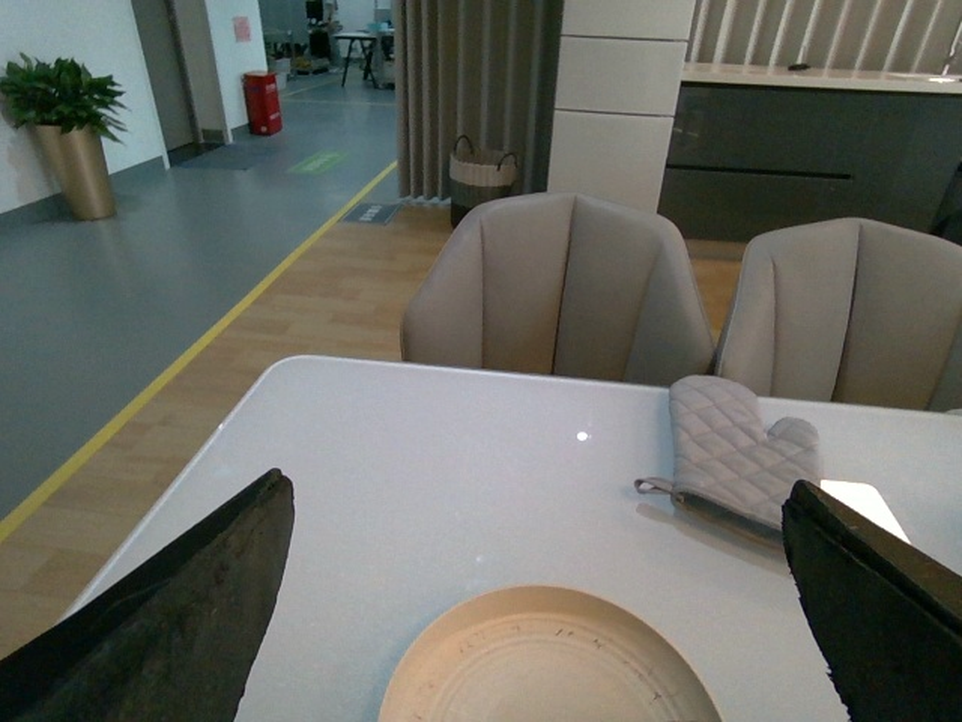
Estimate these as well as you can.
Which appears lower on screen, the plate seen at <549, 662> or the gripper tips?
The plate seen at <549, 662>.
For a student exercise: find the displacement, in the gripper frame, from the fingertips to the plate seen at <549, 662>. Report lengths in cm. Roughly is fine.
4 cm to the right; 34 cm down; 20 cm forward.
